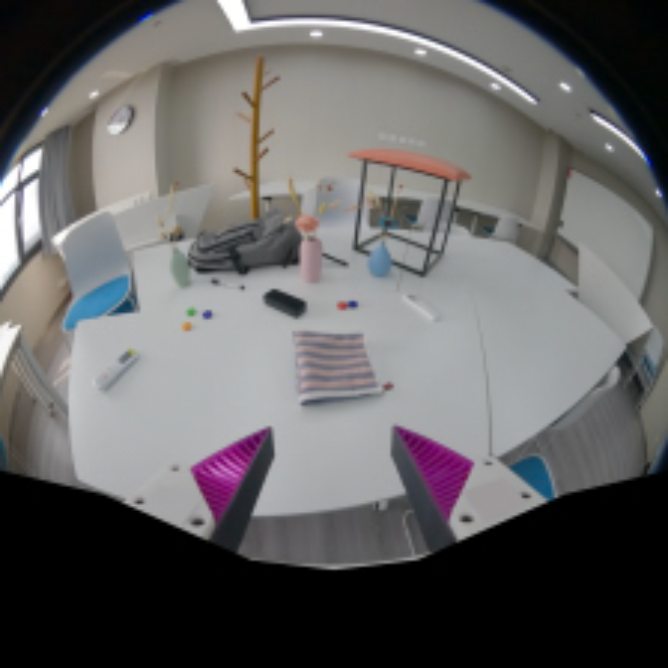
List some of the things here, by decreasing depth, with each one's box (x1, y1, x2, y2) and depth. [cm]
- white chair: [489, 215, 519, 245]; 265.6 cm
- white chair: [415, 197, 471, 236]; 230.0 cm
- blue teardrop vase: [367, 242, 391, 277]; 90.9 cm
- gray backpack: [188, 212, 301, 274]; 89.8 cm
- white remote control: [403, 295, 438, 322]; 81.9 cm
- pink vase: [301, 239, 322, 283]; 81.3 cm
- green vase: [170, 248, 191, 286]; 78.5 cm
- striped cloth pouch: [292, 331, 385, 406]; 58.8 cm

